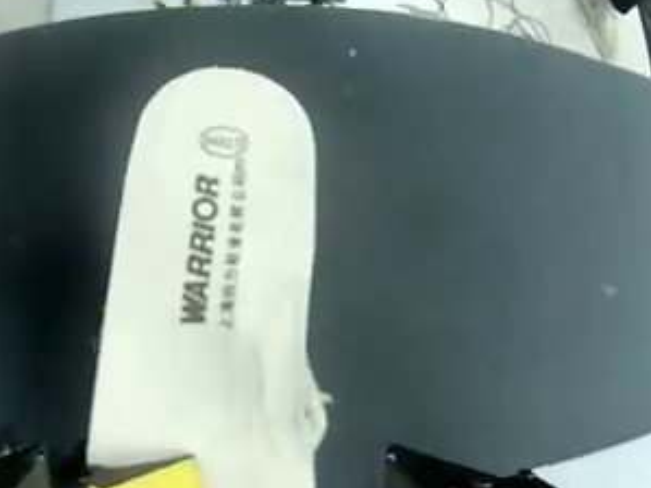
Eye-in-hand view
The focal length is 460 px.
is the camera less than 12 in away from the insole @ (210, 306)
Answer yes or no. yes
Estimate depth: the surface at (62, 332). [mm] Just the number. 284
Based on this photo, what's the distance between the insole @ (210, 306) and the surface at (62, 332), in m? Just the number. 0.206
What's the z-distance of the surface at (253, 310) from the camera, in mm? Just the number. 151
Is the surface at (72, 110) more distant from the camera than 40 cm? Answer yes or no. no
